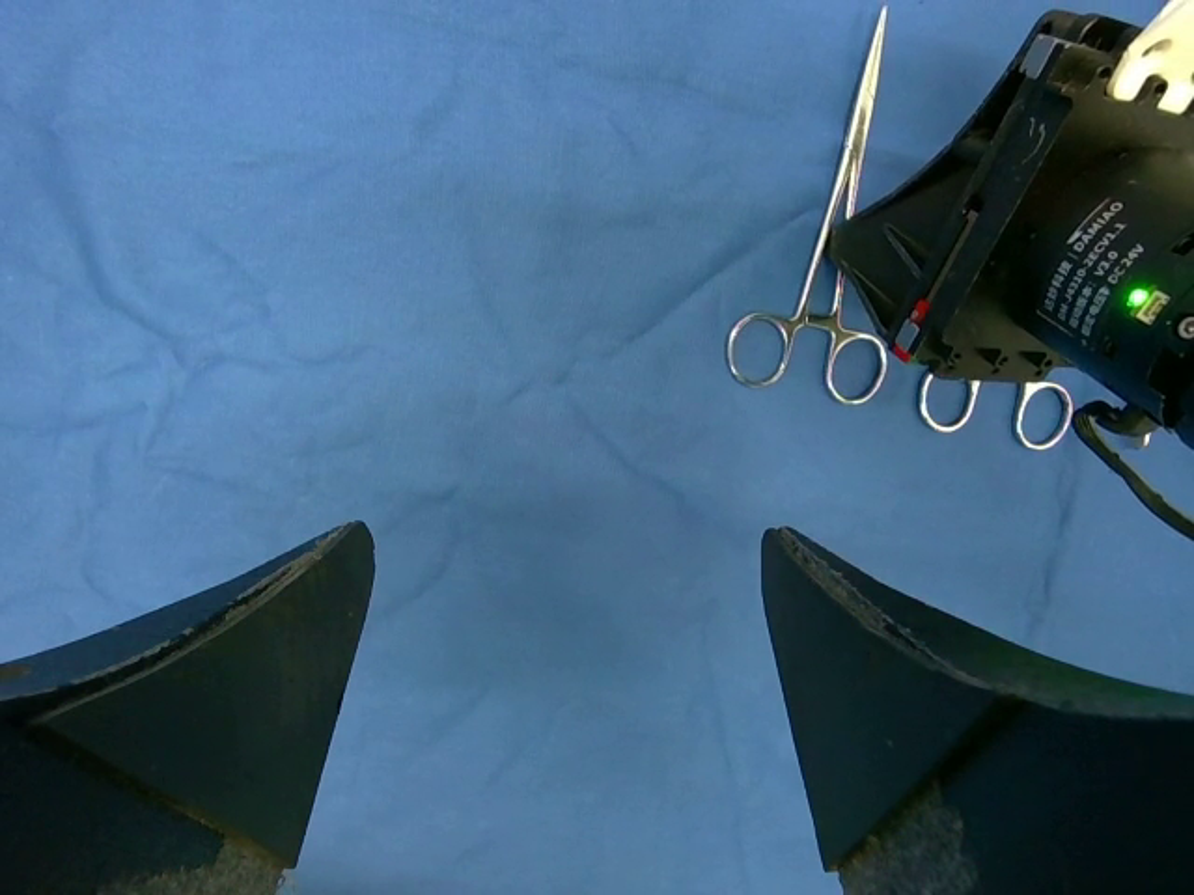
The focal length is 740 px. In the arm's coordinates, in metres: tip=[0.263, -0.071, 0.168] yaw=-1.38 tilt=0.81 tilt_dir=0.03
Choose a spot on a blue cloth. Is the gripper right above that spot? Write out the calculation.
Blue cloth: at (407, 265)
Going straight down, the gripper lands at: (524, 465)
Offset right in the image ≈ -0.045 m
Offset up in the image ≈ 0.078 m
Image right, in the arm's axes = (cos(yaw), sin(yaw)) = (cos(-1.38), sin(-1.38)) = (0.190, -0.982)
Image up, in the arm's axes = (-sin(yaw), cos(yaw)) = (0.982, 0.190)
Move = offset right * image right + offset up * image up = -0.045 * (0.190, -0.982) + 0.078 * (0.982, 0.190) = (0.068, 0.059) m
Target = tip + move = (0.263, -0.071) + (0.068, 0.059) = (0.331, -0.012) m
Length of the move = sqrt(0.068^2 + 0.059^2) = 0.090 m
Lined up (within 0.02 m)? 0.090 >= 0.02, so no
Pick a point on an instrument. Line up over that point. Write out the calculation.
Instrument: at (946, 427)
Going straight down, the gripper lands at: (524, 465)
Offset right in the image ≈ 0.185 m
Offset up in the image ≈ 0.015 m
Image right, in the arm's axes = (cos(yaw), sin(yaw)) = (cos(-1.38), sin(-1.38)) = (0.190, -0.982)
Image up, in the arm's axes = (-sin(yaw), cos(yaw)) = (0.982, 0.190)
Move = offset right * image right + offset up * image up = 0.185 * (0.190, -0.982) + 0.015 * (0.982, 0.190) = (0.050, -0.179) m
Target = tip + move = (0.263, -0.071) + (0.050, -0.179) = (0.313, -0.250) m
Length of the move = sqrt(0.050^2 + (-0.179)^2) = 0.186 m
Lined up before moving (within 0.02 m)? 0.186 >= 0.02, so no
